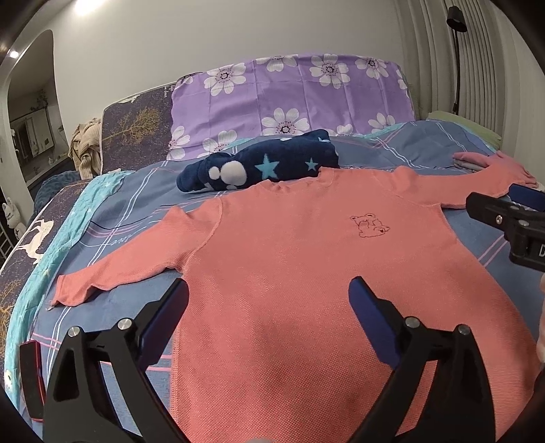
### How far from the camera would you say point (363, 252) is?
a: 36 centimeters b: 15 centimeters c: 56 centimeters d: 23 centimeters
d

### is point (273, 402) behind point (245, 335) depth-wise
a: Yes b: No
b

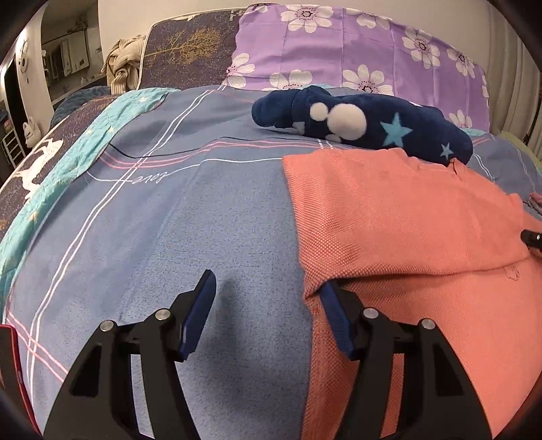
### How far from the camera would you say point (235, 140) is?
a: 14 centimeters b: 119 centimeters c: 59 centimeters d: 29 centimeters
d

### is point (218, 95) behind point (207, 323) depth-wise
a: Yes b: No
a

